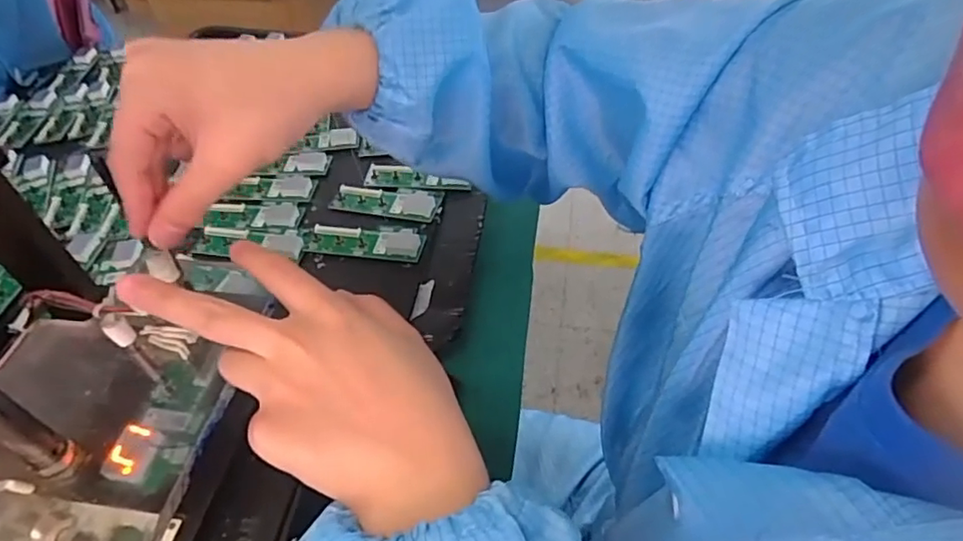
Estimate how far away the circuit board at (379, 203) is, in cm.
52.3
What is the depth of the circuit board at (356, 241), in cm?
49.1
